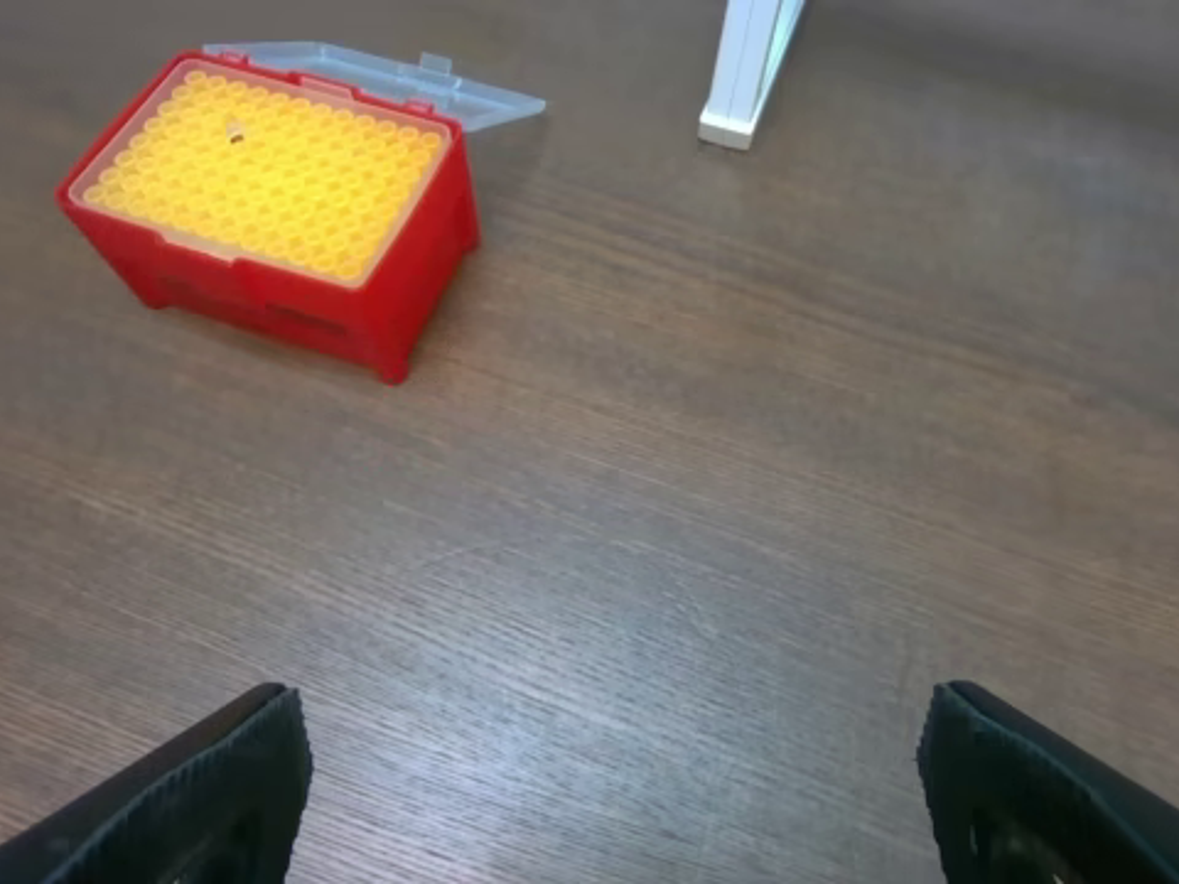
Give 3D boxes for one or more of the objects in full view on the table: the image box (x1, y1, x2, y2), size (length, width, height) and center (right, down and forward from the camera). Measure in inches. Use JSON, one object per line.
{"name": "red pipette tip box", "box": [56, 52, 479, 383], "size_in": [4.9, 3.4, 2.4], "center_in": [-4.6, -3.4, 12.5]}

